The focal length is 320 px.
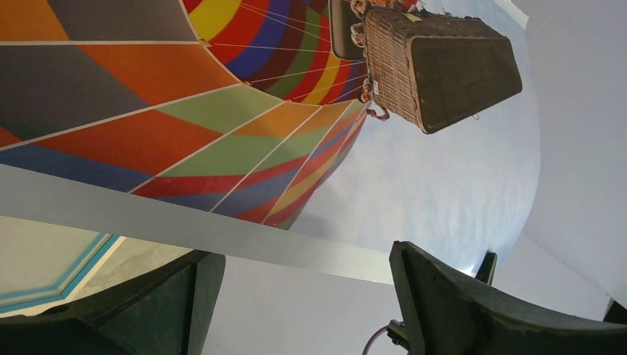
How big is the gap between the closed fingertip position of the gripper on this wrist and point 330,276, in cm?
70.5

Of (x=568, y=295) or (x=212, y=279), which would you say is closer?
(x=212, y=279)

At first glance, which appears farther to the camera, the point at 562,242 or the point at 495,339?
the point at 562,242

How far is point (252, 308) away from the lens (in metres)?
0.79

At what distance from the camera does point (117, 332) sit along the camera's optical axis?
7.0cm

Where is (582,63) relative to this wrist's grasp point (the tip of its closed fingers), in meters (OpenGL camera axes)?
(0.349, 0.175, -0.257)

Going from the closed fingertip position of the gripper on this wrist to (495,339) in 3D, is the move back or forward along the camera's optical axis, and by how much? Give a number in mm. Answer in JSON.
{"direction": "back", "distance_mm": 91}

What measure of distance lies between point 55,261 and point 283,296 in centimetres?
53.2

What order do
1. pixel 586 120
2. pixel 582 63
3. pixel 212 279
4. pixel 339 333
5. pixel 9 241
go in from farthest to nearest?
pixel 339 333
pixel 586 120
pixel 582 63
pixel 9 241
pixel 212 279

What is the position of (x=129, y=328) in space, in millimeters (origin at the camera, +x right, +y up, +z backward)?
(-45, -35, -74)

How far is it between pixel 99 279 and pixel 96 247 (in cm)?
8.7

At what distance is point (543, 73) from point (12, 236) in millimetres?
657

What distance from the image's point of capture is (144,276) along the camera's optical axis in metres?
0.09

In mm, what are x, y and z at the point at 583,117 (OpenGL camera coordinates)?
(396, 95, -469)

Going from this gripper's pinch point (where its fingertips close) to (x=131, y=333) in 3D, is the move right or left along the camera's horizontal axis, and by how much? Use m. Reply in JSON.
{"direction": "left", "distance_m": 0.037}

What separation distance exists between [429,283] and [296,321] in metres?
0.77

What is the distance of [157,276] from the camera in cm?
8.9

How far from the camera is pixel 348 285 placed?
811 millimetres

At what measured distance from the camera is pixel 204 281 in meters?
0.12

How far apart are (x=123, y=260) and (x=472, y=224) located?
1.648ft

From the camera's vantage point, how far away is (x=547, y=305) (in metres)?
0.82

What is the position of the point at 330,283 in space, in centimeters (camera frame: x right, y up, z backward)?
(3.2, -26.3, -81.1)

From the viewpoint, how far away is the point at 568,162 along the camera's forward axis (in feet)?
1.84

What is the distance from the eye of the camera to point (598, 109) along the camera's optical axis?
0.44 meters

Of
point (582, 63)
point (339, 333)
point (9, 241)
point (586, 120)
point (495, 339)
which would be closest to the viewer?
point (495, 339)

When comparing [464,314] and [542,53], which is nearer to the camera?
[464,314]

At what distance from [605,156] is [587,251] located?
385 mm
